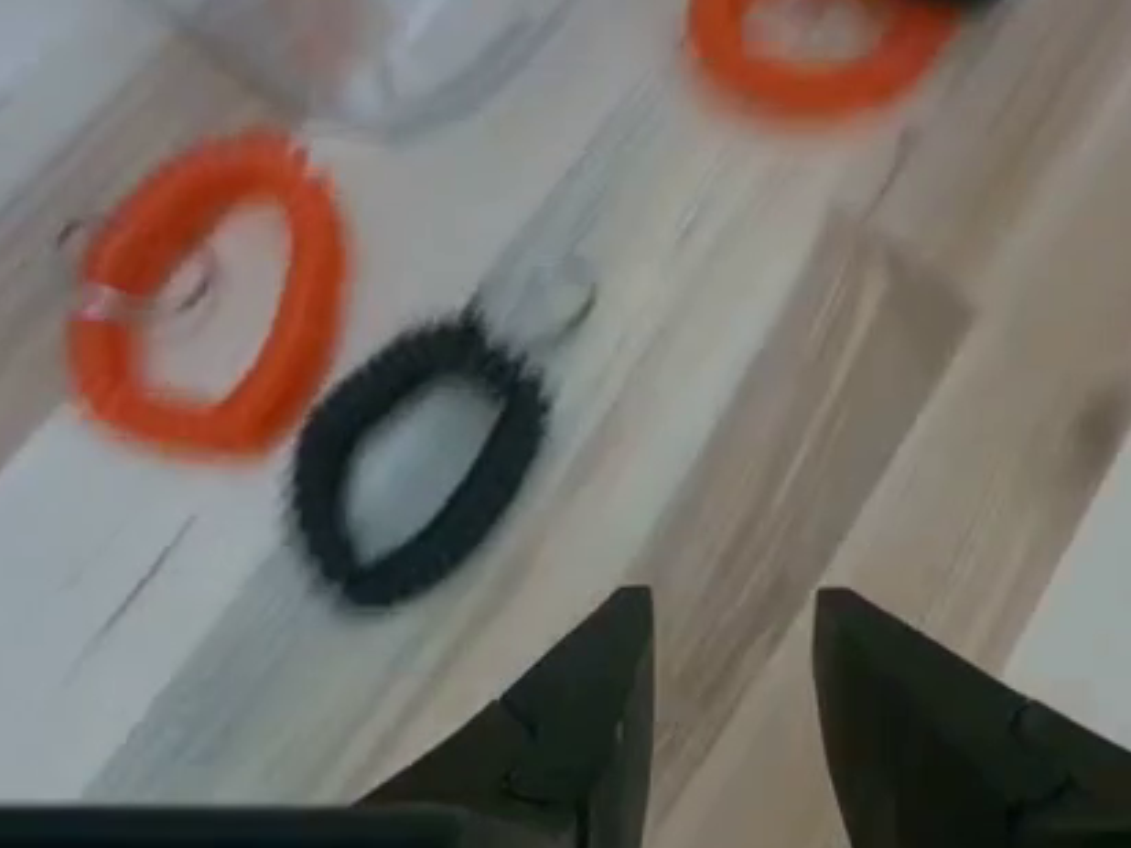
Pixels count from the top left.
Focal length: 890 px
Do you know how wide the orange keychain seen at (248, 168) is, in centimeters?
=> 4.4
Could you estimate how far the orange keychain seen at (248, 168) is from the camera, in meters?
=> 0.162
